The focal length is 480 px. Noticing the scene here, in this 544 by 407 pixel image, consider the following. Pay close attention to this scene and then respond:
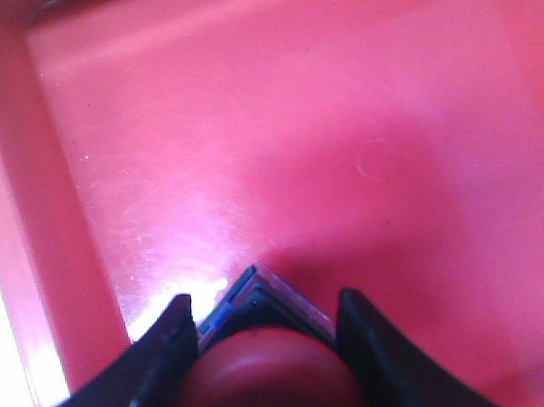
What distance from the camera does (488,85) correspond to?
0.19 metres

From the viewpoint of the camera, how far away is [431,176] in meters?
0.19

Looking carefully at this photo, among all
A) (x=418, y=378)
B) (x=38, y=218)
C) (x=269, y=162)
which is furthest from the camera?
(x=269, y=162)

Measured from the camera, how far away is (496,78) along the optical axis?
7.47 inches

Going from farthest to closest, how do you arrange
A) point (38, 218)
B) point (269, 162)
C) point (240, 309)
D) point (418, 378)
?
point (269, 162) → point (38, 218) → point (240, 309) → point (418, 378)

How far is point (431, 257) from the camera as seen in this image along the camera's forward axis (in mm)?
183

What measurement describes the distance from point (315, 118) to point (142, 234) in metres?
0.08

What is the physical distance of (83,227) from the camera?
18.5 centimetres

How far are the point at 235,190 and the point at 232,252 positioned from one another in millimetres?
24

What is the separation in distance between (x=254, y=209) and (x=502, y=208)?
0.09 meters

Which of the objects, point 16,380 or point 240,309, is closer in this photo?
point 240,309

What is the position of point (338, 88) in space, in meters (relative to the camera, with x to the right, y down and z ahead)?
(0.027, -0.046, 0.192)

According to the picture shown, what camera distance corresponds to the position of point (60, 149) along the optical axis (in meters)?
0.19

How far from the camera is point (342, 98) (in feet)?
0.63

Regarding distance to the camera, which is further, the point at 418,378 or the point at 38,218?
the point at 38,218

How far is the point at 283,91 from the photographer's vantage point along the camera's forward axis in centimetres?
19.2

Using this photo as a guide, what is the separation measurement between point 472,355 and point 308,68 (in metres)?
0.13

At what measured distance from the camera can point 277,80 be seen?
19.3 centimetres

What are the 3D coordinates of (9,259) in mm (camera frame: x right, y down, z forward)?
(-86, 18, 156)

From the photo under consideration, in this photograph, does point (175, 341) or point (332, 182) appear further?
point (332, 182)

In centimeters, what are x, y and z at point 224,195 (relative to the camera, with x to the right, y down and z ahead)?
(-1.9, -0.3, 18.7)

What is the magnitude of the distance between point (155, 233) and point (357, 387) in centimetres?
11.6

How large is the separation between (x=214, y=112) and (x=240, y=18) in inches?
1.60
